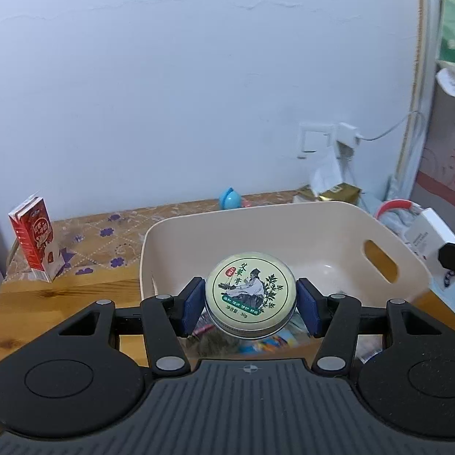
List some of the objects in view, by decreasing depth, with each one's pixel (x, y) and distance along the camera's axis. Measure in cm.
- white power adapter: [346, 133], 62.9 cm
- blue toy: [230, 199], 51.4 cm
- white plastic bin: [322, 243], 42.1 cm
- red carton: [30, 220], 30.3 cm

